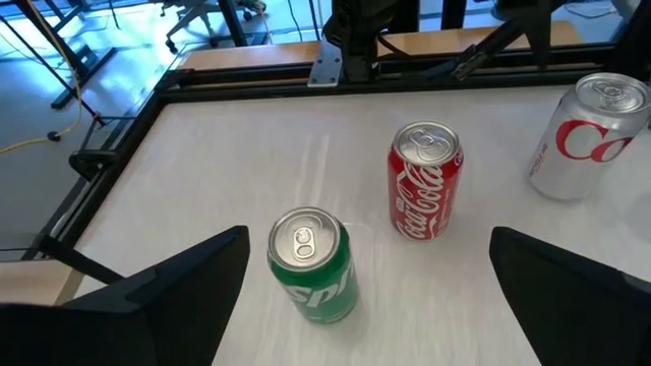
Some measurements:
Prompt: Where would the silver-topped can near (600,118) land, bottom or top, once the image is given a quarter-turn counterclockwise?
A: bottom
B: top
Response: B

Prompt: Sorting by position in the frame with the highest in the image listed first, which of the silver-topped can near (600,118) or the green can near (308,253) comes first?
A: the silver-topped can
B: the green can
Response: A

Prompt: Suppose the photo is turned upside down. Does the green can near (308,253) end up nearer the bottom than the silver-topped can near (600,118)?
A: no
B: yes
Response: A

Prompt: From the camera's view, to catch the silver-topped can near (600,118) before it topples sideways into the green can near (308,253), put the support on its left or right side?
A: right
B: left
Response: B

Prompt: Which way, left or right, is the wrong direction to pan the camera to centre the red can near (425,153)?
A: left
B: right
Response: A

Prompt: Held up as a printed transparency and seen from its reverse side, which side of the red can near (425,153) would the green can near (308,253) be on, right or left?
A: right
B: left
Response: A

